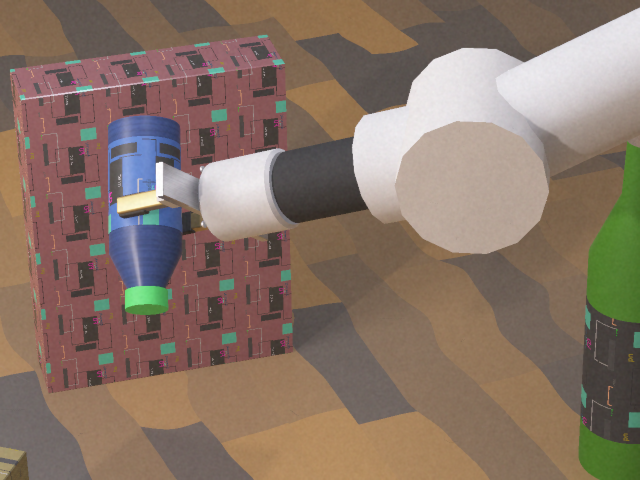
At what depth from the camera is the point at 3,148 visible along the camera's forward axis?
2241mm

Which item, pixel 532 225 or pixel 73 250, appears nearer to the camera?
pixel 532 225

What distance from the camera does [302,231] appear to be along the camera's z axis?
2089 millimetres

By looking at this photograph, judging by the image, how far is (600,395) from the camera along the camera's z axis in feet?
5.62

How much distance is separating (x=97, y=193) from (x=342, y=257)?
0.33 metres

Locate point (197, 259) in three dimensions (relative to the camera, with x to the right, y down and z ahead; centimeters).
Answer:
(-10.0, 1.6, 184.2)

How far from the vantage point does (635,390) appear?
1698 mm

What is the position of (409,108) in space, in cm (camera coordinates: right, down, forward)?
(5.8, -8.5, 146.1)

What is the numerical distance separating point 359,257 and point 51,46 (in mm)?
560

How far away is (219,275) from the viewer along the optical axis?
185.5cm

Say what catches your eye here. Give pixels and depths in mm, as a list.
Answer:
- bottle (151,233): 1549 mm

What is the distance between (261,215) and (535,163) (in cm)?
20.7

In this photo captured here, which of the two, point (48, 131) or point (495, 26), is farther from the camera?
point (495, 26)

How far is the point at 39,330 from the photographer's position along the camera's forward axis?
6.101 feet

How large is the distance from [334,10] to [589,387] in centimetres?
88.9

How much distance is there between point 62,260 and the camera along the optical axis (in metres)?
1.81

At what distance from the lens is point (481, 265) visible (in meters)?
2.03
